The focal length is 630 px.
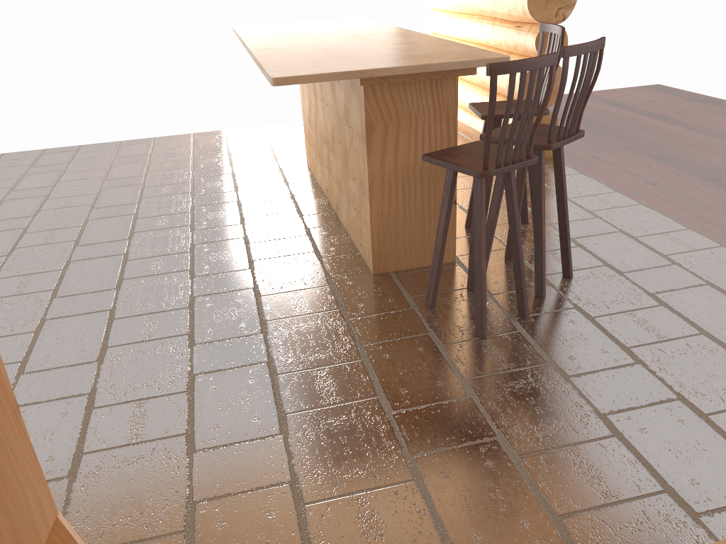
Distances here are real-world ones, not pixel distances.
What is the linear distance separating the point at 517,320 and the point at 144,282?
89.2 inches

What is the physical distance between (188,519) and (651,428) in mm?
1784

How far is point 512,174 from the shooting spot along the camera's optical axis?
299 centimetres

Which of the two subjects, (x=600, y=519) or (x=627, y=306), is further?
(x=627, y=306)

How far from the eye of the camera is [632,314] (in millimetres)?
3264

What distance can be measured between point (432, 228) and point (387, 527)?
2054 mm

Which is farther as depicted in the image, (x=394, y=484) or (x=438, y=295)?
(x=438, y=295)

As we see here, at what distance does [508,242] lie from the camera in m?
3.87

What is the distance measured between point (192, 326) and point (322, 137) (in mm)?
2111

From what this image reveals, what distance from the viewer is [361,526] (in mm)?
2121

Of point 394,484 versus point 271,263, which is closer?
point 394,484

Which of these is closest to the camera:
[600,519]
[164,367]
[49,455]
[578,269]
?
[600,519]

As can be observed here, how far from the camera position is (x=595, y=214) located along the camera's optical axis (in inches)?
178

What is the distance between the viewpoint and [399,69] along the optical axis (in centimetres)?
300

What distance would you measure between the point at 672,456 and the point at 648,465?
0.11 m

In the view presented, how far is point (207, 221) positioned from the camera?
481 cm

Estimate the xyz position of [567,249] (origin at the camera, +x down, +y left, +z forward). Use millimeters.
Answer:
(-127, -1167, 3586)

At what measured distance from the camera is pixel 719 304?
3307 millimetres

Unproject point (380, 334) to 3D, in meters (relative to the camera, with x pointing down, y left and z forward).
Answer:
(0.32, -0.09, 3.21)

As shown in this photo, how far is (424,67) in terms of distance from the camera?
3029mm

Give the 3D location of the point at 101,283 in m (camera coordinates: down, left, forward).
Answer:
(0.07, 1.63, 3.92)

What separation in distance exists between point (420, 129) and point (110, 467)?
2.30 m

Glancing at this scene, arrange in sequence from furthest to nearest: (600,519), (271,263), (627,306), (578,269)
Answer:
(271,263)
(578,269)
(627,306)
(600,519)
